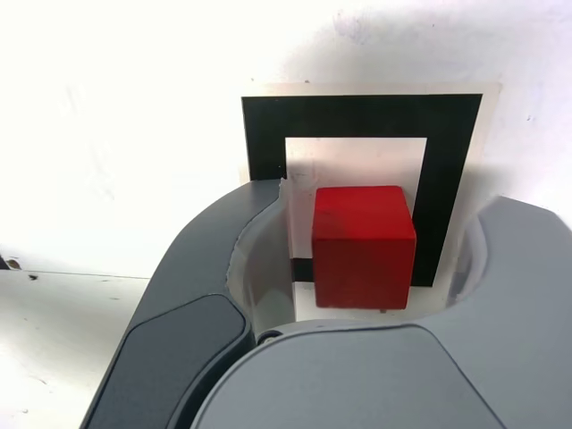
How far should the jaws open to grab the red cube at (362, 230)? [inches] 1.5 in
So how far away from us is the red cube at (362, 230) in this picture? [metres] 0.135 m
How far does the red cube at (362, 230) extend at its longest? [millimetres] 54 mm
